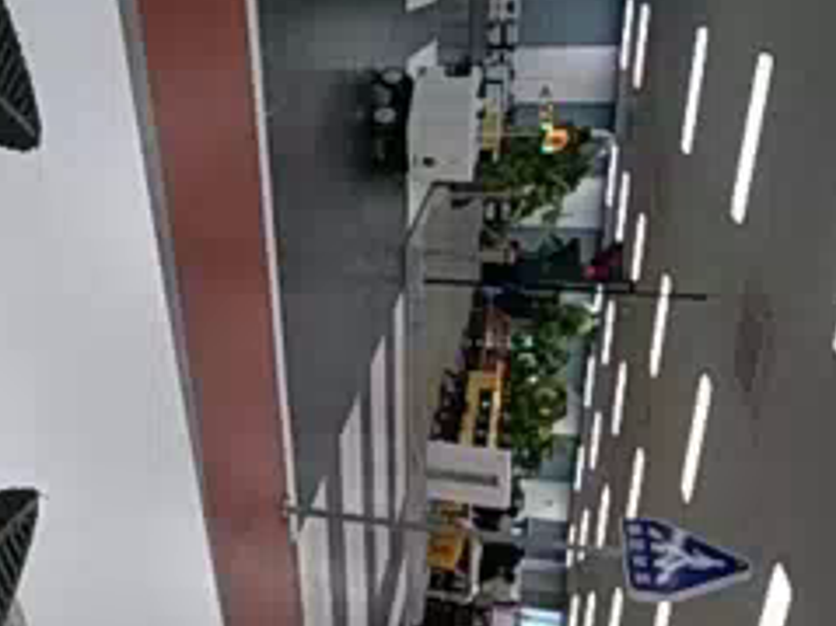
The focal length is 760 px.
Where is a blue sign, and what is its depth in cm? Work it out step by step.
Position in the image: (680, 568)
Opposite edges: (624, 559), (743, 559)
Size in the image = 743 - 624 = 119 px
True size ≈ 46.6 cm
Depth = focal length · true size / size in the image = 760 · 46.6 / 119 = 297.6 cm
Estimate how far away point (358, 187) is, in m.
4.844
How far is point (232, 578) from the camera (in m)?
3.151
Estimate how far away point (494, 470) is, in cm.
753.7
